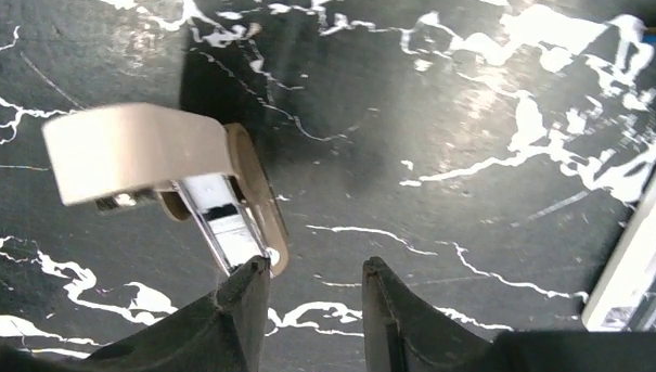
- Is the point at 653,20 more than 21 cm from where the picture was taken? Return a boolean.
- False
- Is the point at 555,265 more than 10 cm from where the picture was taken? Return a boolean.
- True
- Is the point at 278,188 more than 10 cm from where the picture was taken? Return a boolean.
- True
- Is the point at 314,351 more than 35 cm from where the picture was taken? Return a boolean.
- False
